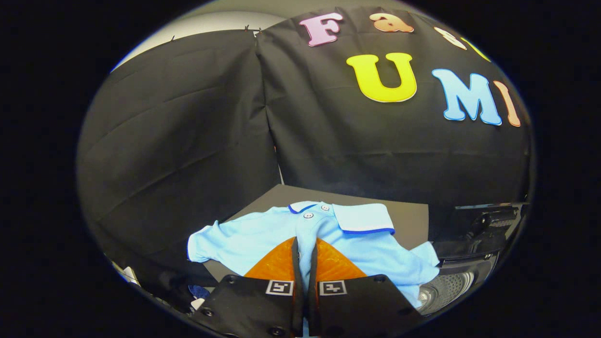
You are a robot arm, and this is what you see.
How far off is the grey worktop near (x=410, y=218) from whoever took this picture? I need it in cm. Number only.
21
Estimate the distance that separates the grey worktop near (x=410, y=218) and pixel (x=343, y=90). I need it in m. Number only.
0.68
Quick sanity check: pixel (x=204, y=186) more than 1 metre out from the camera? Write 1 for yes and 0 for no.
0
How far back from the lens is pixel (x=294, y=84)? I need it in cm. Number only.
68
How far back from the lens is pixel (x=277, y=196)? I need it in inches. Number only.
15
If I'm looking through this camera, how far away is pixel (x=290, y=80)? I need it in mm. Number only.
680
